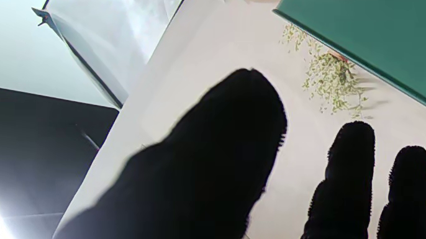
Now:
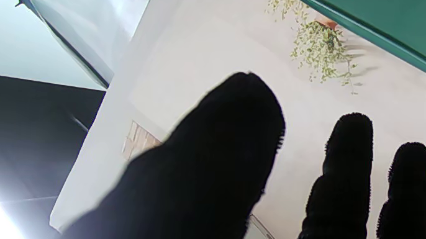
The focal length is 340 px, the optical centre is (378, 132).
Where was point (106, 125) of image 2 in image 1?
[117, 145]
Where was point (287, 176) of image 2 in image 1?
[293, 207]
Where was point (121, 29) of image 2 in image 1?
[138, 51]
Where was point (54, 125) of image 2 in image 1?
[65, 141]
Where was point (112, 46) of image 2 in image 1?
[127, 67]
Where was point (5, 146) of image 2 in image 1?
[16, 160]
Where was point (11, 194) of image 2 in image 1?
[16, 209]
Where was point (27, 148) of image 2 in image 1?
[36, 163]
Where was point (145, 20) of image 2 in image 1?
[162, 45]
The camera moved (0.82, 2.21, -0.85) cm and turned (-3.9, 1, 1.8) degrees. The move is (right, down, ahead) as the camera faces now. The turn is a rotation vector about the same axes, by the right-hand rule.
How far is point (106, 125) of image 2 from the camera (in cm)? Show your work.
In image 1: (117, 145)
Lens distortion: small
Without the rotation = (117, 145) rotated by (3.9, -1, -1.8) degrees = (108, 130)
Parallax in y = 130 − 125 = 5 px, too small to triangulate
Depth by eye ≈ 110.0 cm
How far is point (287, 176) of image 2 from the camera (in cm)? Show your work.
In image 1: (293, 207)
Lens distortion: small
Without the rotation = (293, 207) rotated by (3.9, -1, -1.8) degrees = (290, 186)
Parallax in y = 186 − 176 = 10 px
Pixels from centre = 186 − 132 = 54 px
Depth = (focal length × move down − pixels from centre × move ahead) / parallax = (340 × 2.21 − 54 × (-0.85)) / 10 = (751.4 − (-45.9)) / 10 = 797.3 / 10 = 79.7 cm
